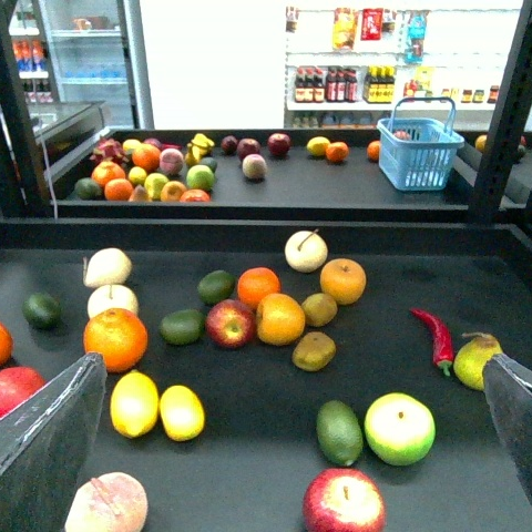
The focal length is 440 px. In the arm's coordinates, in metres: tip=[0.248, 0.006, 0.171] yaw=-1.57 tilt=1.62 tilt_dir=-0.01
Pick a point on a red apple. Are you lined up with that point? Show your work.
Red apple: pixel (344, 502)
Going straight down, the gripper lands: below the picture
Gap right in the picture ≈ 0.076 m
Gap up in the picture ≈ 0.220 m
Picture right, in the arm's axes = (cos(yaw), sin(yaw)) = (cos(-1.57), sin(-1.57)) = (0.001, -1.000)
Picture up, in the arm's axes = (-sin(yaw), cos(yaw)) = (1.000, 0.001)
Move = gap right × picture right + gap up × picture up = 0.076 × (0.001, -1.000) + 0.220 × (1.000, 0.001) = (0.220, -0.076) m
Target = tip + move = (0.248, 0.006) + (0.220, -0.076) = (0.468, -0.070) m
Length of the move = √(0.220² + (-0.076)²) = 0.233 m
Lined up (within 0.02 m)? 0.233 ≥ 0.02, so no
